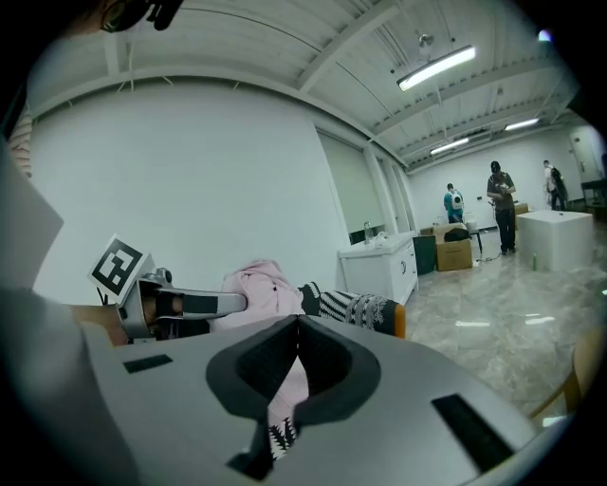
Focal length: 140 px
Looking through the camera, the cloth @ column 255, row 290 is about 200 mm away.
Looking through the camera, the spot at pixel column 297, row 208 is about 1160 mm away.
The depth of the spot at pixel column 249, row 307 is 181 mm.
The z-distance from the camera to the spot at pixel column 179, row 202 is 663 mm.
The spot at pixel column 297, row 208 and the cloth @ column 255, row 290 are 1027 mm apart.
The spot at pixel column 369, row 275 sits 1158 mm from the camera.
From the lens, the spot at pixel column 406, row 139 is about 2808 mm away.
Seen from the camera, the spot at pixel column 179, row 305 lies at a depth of 121 mm.
